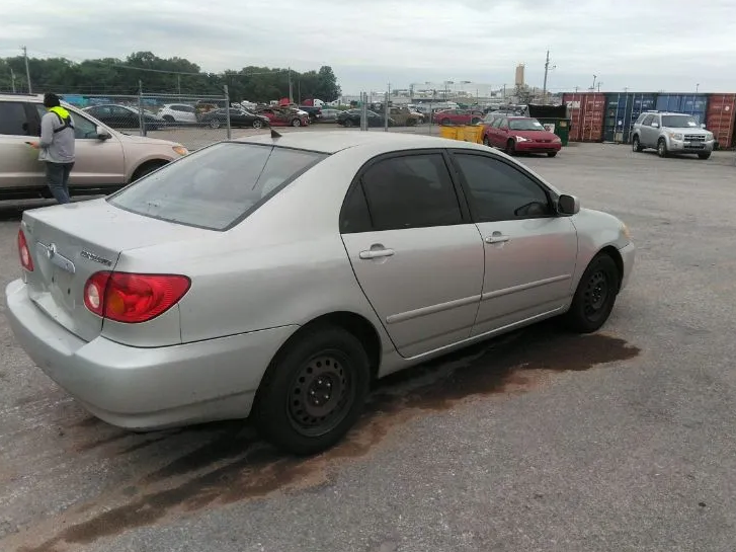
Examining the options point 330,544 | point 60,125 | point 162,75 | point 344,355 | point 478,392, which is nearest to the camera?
point 330,544

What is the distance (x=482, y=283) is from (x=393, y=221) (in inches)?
30.3

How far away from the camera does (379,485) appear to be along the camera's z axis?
2897 mm

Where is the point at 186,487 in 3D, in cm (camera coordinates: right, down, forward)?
(-83, 97, 287)

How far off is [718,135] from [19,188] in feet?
96.6

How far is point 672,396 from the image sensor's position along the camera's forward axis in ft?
12.6

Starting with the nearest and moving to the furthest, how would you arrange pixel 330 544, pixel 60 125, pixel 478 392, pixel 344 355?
pixel 330 544, pixel 344 355, pixel 478 392, pixel 60 125

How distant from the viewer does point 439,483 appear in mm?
2920

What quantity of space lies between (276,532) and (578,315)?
3.01m

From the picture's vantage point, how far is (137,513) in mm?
2688

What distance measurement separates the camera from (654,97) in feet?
97.5

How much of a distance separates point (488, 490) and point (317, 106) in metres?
48.6

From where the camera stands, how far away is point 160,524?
2616mm

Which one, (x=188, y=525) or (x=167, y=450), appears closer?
(x=188, y=525)

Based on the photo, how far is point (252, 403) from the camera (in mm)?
2877

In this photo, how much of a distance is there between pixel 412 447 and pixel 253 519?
94 cm

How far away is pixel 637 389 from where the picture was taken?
155 inches

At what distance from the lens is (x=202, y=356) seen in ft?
8.57

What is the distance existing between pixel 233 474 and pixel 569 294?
2760 mm

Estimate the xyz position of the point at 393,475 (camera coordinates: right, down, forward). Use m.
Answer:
(0.12, 0.95, 2.98)

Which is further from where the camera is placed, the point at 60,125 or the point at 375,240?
the point at 60,125

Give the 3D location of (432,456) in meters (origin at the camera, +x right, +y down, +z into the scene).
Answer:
(0.33, 0.91, 3.15)

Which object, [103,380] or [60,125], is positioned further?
[60,125]
